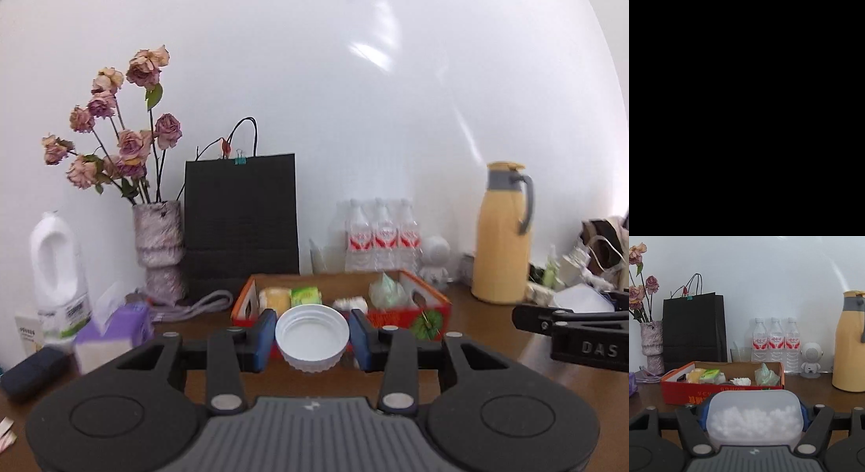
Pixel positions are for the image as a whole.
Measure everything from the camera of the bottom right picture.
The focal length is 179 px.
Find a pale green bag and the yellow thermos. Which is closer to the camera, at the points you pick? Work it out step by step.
Pale green bag: at (767, 376), depth ≈ 54.0 cm
Yellow thermos: at (854, 343), depth ≈ 46.5 cm
Depths: 46.5 < 54.0
Closer: yellow thermos
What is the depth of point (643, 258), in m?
0.710
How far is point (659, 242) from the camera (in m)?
0.683
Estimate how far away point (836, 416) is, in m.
0.086
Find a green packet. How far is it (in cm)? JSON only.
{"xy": [710, 374], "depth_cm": 52.1}
